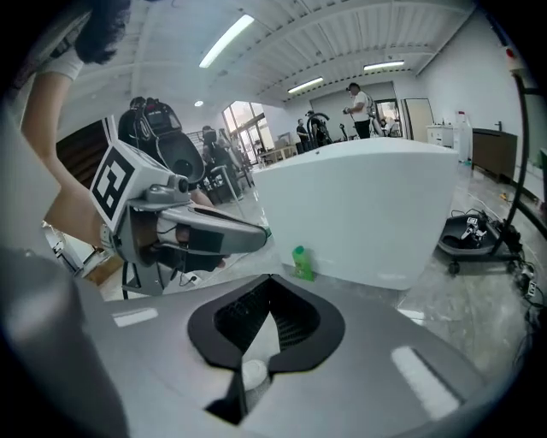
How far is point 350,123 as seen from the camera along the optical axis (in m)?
3.749

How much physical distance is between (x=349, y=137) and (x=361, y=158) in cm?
508.3

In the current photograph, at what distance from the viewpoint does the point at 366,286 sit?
0.462 m

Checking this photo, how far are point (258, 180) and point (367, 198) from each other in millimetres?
413

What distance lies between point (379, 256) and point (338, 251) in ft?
0.522

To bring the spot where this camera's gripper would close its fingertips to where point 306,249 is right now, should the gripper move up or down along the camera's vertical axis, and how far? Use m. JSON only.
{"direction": "down", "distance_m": 0.098}

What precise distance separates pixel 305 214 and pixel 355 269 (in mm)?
322

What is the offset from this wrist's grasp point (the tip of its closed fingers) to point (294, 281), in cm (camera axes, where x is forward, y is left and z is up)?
(51.9, -12.0, -28.0)

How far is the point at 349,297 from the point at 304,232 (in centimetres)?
35.3

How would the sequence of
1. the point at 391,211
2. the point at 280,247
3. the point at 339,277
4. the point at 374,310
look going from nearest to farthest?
the point at 391,211
the point at 374,310
the point at 339,277
the point at 280,247

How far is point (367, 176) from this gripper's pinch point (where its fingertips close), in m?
0.371

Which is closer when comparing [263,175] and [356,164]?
[356,164]

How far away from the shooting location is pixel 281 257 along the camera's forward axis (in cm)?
72.9

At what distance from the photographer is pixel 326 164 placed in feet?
1.160

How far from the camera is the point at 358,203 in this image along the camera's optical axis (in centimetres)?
35.3

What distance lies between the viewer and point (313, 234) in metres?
0.517

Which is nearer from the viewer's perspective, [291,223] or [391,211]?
[391,211]

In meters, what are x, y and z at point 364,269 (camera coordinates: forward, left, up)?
(0.445, -0.378, -0.215)

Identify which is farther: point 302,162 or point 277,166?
point 277,166

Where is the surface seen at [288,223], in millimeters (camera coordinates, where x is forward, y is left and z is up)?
(568, -70, -30)

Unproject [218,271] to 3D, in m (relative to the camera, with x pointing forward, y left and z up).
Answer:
(0.871, 0.402, -0.404)

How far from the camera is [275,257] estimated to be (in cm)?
81.8

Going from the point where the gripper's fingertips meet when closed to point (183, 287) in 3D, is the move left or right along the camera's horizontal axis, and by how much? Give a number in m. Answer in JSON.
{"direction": "left", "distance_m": 0.682}

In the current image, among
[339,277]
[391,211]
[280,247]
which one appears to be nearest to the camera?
[391,211]

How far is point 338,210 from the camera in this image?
40.4 cm

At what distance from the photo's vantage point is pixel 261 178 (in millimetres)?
525

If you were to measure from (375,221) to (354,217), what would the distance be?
0.070 meters
